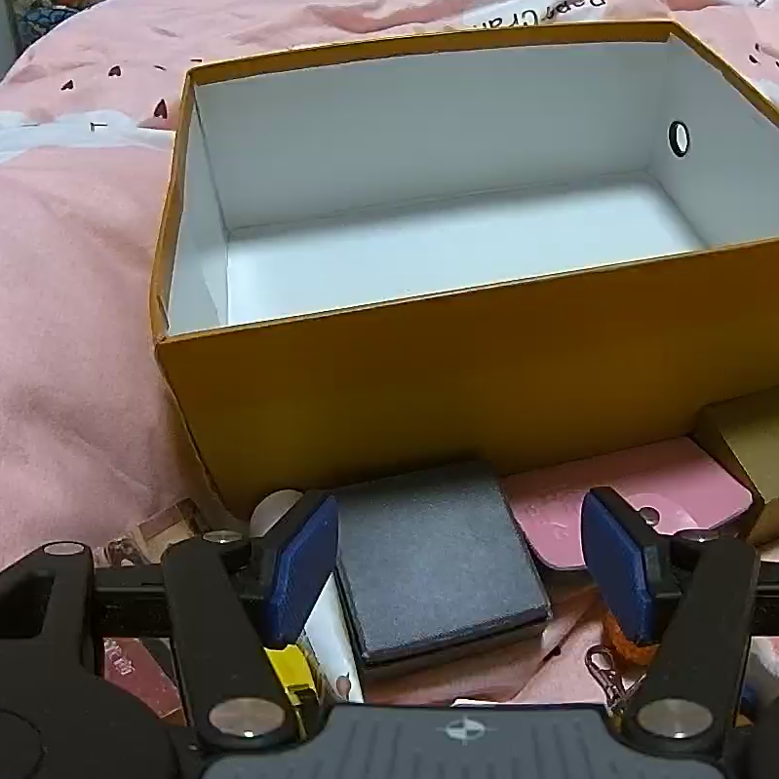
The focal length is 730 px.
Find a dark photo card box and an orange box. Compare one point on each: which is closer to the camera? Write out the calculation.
Dark photo card box: pixel (440, 576), depth ≈ 25.0 cm
Orange box: pixel (516, 251), depth ≈ 42.1 cm
Depths: 25.0 < 42.1
Closer to the camera: dark photo card box
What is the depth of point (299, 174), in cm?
40.4
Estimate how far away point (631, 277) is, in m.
0.25
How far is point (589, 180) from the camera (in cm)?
44.3
